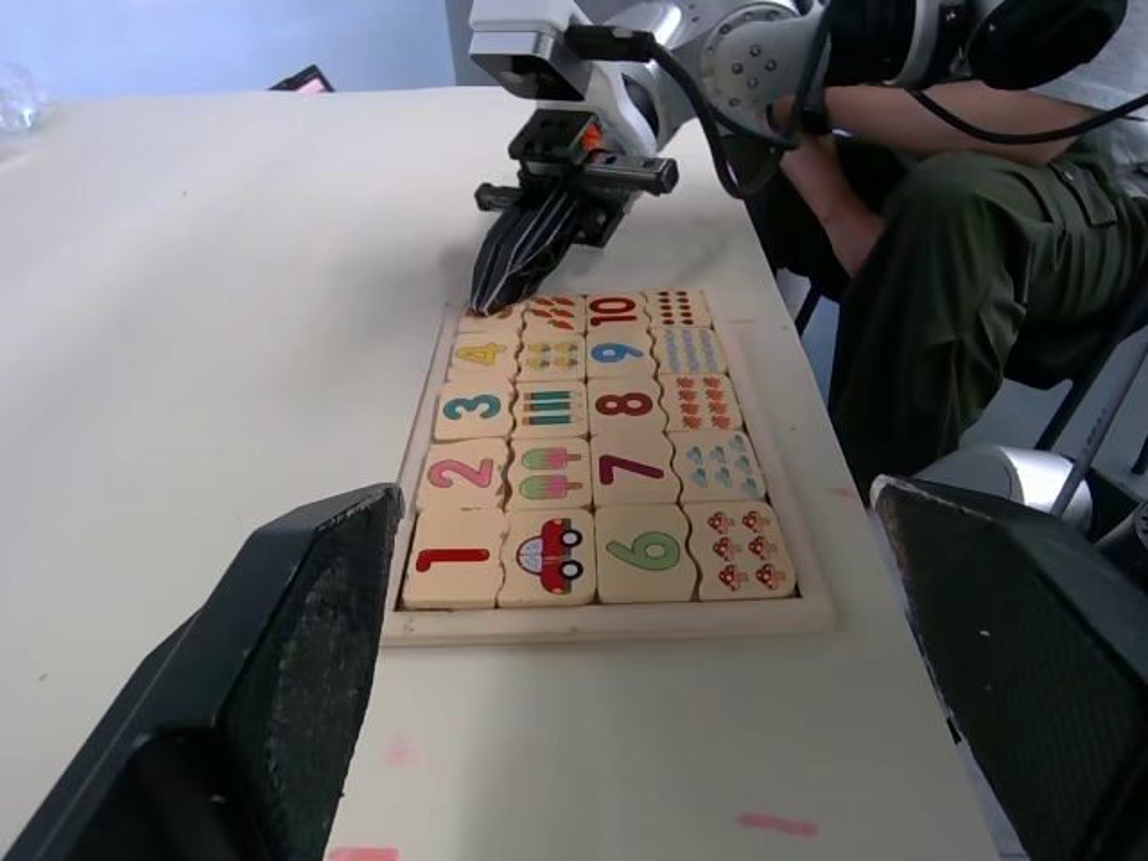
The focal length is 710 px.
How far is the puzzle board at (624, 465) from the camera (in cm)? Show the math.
Actual size: about 13.4 cm
Endpoints: (402, 473), (778, 460)
Size in pixels = sqrt((778 - 402)^2 + (473 - 460)^2) = 376 px
Distance = focal length * actual size / size in pixels = 710 * 13.4 / 376 = 25.3 cm
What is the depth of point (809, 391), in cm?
28.9
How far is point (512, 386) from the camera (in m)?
0.289
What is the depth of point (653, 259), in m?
0.383
